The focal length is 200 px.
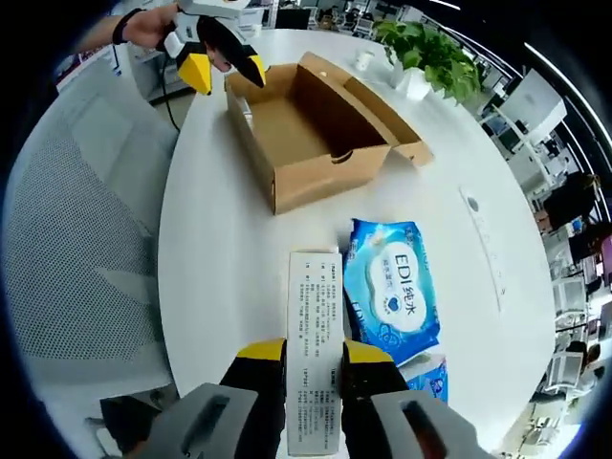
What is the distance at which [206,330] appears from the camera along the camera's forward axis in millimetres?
195

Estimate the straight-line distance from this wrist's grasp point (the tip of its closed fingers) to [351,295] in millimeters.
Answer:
89

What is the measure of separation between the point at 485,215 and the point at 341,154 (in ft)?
1.228

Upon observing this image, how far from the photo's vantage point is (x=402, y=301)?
211 mm

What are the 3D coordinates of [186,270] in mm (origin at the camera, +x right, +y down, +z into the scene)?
(-158, 29, 214)

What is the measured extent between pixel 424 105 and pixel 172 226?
78.3 cm

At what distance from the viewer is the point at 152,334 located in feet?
0.586

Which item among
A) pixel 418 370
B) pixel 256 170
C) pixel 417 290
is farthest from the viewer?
pixel 256 170

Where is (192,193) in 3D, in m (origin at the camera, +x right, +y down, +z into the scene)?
(-0.177, -0.077, 0.250)

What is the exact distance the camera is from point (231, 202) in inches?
10.04

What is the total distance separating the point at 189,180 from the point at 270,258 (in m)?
0.182

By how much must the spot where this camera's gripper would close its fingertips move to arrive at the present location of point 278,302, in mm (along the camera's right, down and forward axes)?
(-52, 9, 95)

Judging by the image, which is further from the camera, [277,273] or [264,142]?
[264,142]

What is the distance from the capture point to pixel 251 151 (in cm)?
25.0

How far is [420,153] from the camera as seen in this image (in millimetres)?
268

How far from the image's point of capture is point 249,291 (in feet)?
0.725

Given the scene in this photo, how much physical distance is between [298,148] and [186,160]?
0.192 meters

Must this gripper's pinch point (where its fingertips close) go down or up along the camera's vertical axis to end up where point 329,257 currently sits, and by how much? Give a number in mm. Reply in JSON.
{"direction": "up", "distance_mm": 49}

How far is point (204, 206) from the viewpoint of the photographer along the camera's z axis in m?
0.247

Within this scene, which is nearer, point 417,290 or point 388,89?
point 417,290

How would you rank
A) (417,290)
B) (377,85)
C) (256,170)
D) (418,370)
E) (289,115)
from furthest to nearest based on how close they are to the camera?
(377,85) > (289,115) > (256,170) > (417,290) > (418,370)

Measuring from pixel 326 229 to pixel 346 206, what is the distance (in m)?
0.050

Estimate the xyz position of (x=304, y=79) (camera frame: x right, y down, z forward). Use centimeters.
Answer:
(-1.9, -32.9, 29.9)

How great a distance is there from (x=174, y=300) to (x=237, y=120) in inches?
11.25

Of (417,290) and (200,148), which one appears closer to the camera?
(417,290)

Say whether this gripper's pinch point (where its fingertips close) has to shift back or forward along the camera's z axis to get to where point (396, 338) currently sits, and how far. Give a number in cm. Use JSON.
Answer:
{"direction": "forward", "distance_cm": 6.8}

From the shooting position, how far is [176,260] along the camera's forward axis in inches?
8.47
